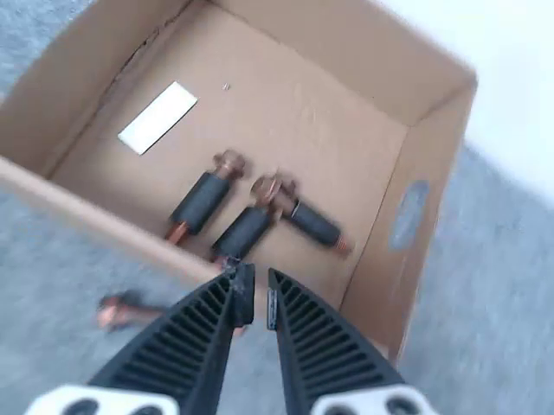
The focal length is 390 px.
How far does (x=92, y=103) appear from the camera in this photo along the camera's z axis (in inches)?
8.52

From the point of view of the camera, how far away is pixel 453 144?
225 millimetres

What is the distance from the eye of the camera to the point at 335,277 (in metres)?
0.25

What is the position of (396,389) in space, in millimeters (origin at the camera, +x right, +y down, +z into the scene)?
(22, 36, 78)

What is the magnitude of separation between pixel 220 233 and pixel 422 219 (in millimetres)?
115

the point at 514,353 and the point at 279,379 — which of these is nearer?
the point at 279,379

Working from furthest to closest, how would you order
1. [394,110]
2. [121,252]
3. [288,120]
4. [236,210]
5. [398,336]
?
[394,110]
[288,120]
[236,210]
[121,252]
[398,336]

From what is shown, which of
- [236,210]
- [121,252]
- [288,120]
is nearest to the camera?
[121,252]

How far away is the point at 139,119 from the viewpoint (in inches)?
9.03

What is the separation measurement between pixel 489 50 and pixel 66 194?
25.8 centimetres

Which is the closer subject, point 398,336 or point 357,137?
point 398,336

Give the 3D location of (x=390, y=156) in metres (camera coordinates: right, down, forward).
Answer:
(0.076, -0.037, 0.281)

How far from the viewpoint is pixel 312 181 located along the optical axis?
258 millimetres

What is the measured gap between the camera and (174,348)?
9.1 cm

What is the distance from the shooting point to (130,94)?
232mm

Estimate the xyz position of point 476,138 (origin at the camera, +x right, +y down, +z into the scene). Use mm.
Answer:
(152, -55, 312)

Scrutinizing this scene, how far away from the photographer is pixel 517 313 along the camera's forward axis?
0.930 feet

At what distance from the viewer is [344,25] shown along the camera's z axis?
246mm

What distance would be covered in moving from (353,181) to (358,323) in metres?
0.10

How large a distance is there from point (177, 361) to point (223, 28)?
23.6cm

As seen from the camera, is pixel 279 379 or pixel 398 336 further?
pixel 279 379

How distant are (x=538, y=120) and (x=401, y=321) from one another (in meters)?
0.19

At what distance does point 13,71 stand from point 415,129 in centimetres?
25.3
